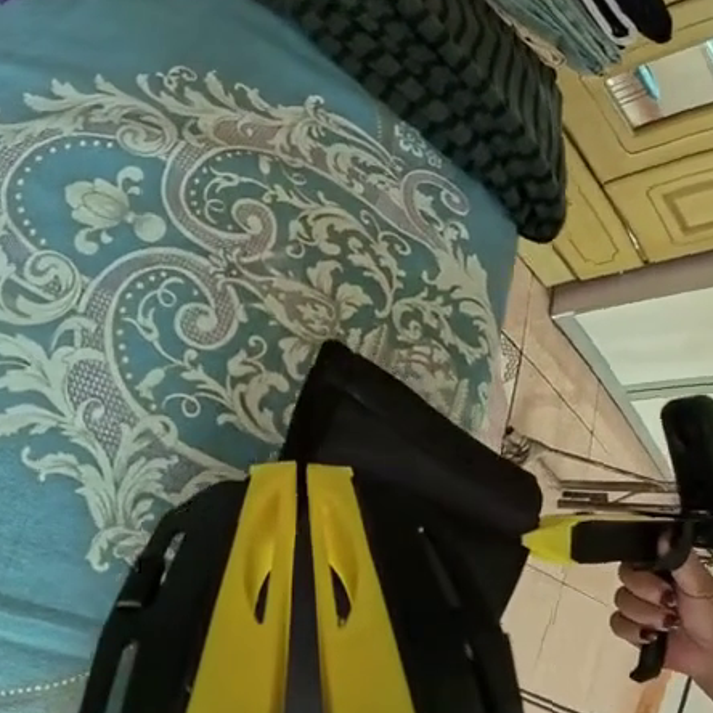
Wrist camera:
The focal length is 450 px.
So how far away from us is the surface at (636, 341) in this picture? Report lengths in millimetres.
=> 2433
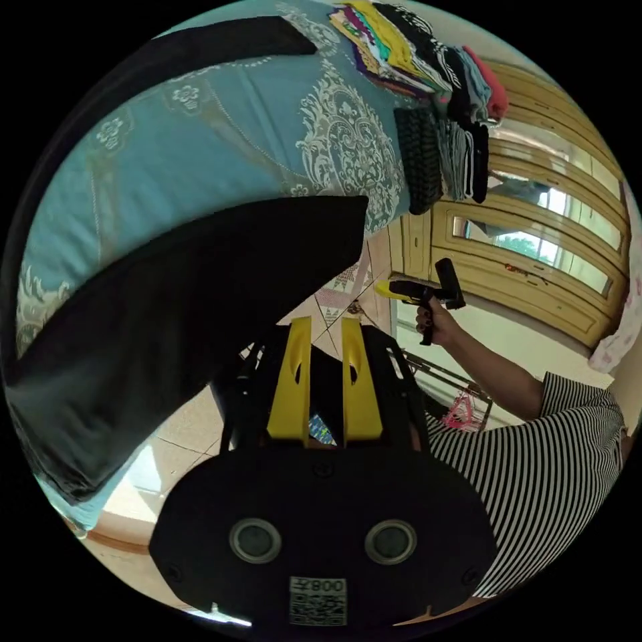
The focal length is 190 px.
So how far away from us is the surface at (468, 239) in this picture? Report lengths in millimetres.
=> 1610
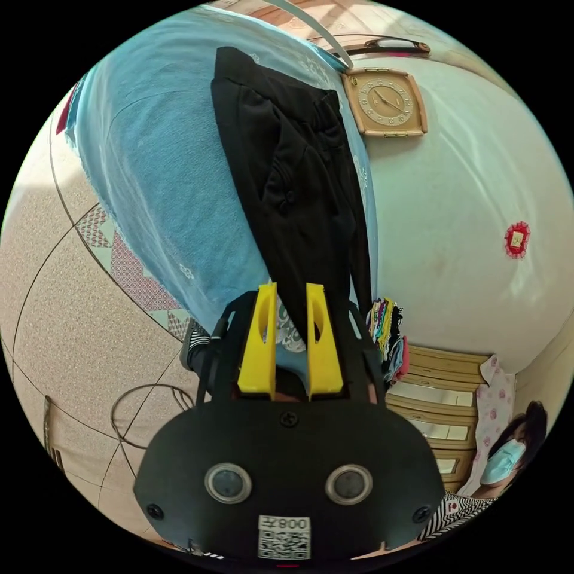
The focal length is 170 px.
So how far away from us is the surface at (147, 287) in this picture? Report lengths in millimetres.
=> 830
